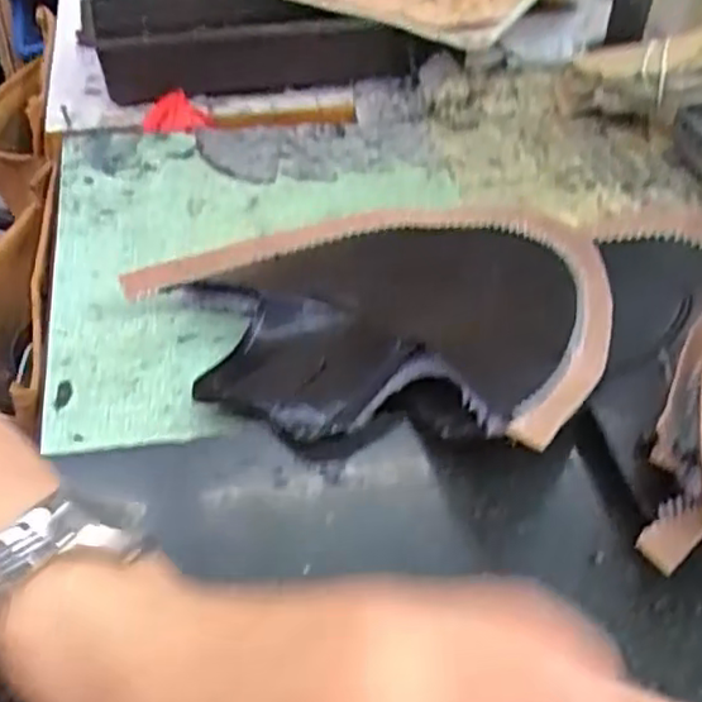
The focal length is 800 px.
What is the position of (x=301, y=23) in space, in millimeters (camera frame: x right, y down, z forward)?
(-40, -263, 675)

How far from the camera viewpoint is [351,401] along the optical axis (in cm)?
34.6

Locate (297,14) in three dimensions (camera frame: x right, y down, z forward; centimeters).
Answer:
(-4.5, -28.0, 69.8)

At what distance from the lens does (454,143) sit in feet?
2.05

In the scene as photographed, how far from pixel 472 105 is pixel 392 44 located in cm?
8.3

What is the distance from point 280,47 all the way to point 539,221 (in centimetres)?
30.7

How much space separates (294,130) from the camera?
629 millimetres

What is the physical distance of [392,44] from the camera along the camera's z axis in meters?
0.69

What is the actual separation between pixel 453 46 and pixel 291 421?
0.44 metres

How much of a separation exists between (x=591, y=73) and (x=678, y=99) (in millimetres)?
73

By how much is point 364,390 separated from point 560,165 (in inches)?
13.45

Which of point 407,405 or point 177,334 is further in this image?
point 177,334

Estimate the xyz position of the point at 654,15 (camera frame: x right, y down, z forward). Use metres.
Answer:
(0.259, -0.284, 0.713)

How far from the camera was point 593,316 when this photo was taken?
384 millimetres

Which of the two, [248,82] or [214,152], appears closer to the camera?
[214,152]

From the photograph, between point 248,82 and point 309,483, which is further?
point 248,82

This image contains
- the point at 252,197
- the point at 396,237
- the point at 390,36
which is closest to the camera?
the point at 396,237

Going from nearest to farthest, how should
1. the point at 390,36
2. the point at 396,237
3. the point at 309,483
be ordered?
the point at 309,483, the point at 396,237, the point at 390,36

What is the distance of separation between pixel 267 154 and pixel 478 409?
343 mm

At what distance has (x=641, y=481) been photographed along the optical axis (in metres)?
0.33

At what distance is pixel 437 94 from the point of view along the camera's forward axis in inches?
26.56

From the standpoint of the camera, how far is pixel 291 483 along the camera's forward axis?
33.3 centimetres

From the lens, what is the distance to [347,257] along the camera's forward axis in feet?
1.58
